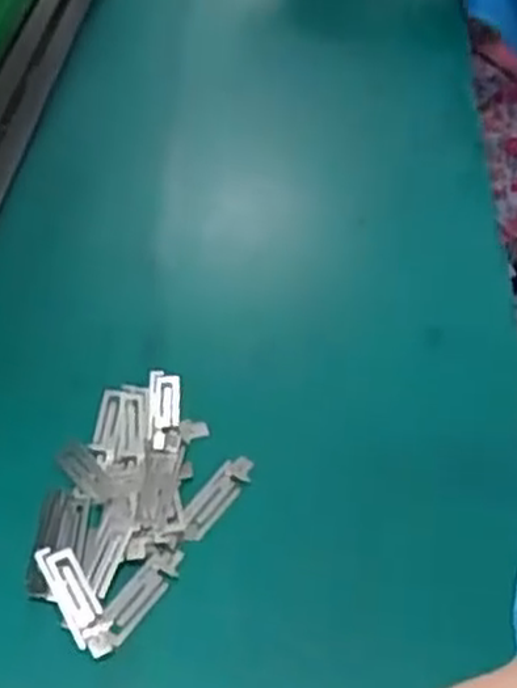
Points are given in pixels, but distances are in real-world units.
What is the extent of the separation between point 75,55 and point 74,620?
22.37 inches

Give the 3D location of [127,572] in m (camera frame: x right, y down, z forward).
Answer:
(-0.054, 0.094, 0.391)

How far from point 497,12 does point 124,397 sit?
1.728 feet

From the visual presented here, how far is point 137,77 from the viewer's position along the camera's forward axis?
2.738 ft

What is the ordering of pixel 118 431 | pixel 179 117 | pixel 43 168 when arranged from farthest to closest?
pixel 179 117
pixel 43 168
pixel 118 431

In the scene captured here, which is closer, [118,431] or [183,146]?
[118,431]

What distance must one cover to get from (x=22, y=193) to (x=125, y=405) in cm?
36.7

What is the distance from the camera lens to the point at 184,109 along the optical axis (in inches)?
33.55

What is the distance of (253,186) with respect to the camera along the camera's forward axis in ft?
2.786

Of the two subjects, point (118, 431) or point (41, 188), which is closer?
point (118, 431)

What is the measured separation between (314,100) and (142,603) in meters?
0.549

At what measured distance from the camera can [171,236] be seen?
33.39 inches

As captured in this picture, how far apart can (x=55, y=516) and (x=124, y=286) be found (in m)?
0.461

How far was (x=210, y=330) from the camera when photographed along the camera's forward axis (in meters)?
0.891

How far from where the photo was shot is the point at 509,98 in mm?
931

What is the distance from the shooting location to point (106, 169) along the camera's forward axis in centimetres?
81.6

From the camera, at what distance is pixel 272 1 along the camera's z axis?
805mm

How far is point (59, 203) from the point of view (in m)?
0.776

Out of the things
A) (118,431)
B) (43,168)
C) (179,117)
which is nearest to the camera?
(118,431)

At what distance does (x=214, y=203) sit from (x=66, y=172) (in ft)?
0.468

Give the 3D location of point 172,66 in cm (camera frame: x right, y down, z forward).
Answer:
(-7.6, -24.5, 83.1)

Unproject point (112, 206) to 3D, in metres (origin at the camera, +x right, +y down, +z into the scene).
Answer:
(-0.129, -0.122, 0.831)
